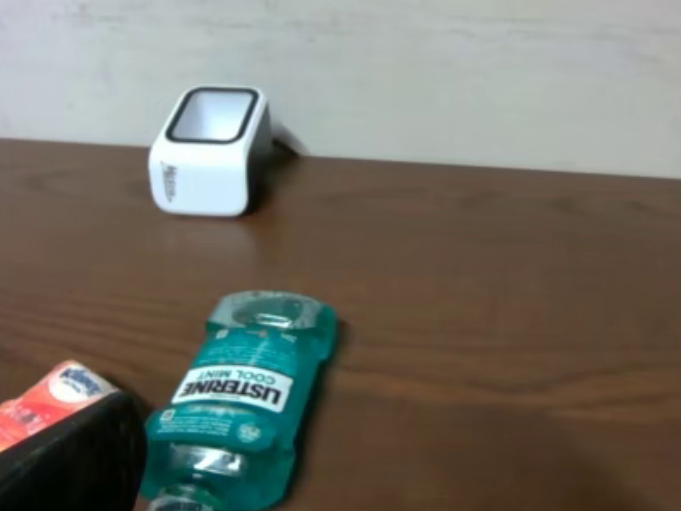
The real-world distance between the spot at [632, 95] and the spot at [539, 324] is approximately 29.9cm.
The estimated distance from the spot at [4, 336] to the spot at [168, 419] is 18.5cm.
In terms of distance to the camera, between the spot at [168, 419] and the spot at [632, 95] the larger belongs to the spot at [632, 95].
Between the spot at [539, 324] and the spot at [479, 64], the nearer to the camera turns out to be the spot at [539, 324].
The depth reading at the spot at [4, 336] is 39.2cm.
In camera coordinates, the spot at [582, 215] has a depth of 49.1cm.
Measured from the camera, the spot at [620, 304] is 37.8cm away.
